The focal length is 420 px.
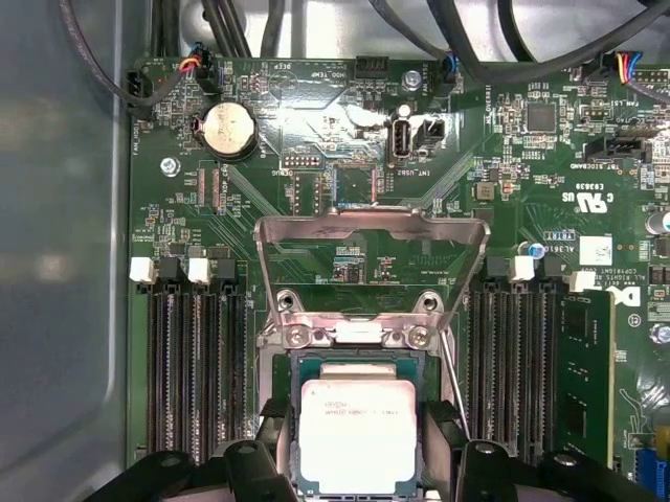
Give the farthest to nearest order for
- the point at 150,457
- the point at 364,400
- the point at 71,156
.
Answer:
1. the point at 364,400
2. the point at 71,156
3. the point at 150,457

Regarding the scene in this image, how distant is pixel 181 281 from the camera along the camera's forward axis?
15.5cm

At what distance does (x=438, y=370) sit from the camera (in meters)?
0.163

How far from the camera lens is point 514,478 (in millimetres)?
91

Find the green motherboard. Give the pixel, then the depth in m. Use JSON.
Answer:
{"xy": [313, 157], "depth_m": 0.165}

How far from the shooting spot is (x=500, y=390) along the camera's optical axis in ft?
0.533

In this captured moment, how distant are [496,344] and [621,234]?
0.068 metres

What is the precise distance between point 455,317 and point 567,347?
4.2 centimetres

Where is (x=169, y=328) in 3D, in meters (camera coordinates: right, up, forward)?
(-0.065, -0.029, 0.162)

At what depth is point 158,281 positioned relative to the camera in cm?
15.3

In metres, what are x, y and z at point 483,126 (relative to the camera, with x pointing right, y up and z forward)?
(0.060, 0.052, 0.166)

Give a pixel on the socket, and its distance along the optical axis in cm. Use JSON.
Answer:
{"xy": [356, 338], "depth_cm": 15.9}

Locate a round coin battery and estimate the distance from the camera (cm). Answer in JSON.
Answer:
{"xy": [227, 130], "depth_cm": 15.9}

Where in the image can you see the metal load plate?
(371, 226)

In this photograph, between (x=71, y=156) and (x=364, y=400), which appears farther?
(x=364, y=400)

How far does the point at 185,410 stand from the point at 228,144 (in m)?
0.106

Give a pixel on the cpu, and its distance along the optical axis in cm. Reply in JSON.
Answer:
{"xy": [358, 434], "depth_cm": 15.2}

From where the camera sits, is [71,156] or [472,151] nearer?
[71,156]

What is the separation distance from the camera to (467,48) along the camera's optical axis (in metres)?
0.135

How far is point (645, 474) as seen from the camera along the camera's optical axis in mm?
161

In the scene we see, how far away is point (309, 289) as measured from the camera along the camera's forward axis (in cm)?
16.5
